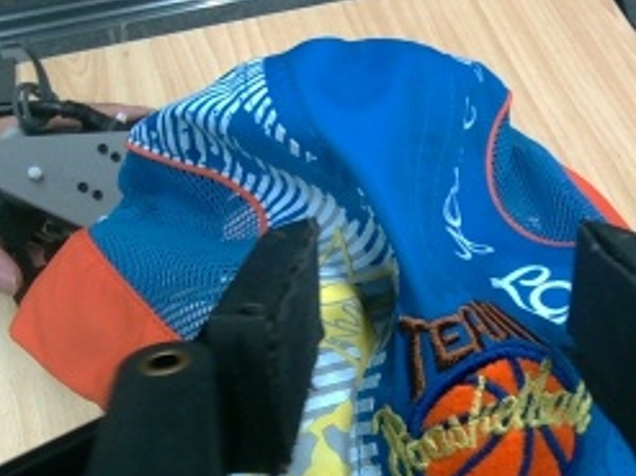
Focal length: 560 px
[INFO] the basketball emblem at x=498, y=443 depth (from camera): 93 millimeters
[INFO] the surface at x=19, y=366 depth (from camera): 362 millimeters
[INFO] the surface at x=544, y=9 depth (from camera): 487 millimeters
[INFO] the surface at x=464, y=119 depth (from camera): 151 millimeters
[INFO] the surface at x=238, y=330 depth (from camera): 72 millimeters
[INFO] the surface at x=451, y=101 depth (from camera): 144 millimeters
[INFO] the surface at x=621, y=34 distance from lens: 478 millimeters
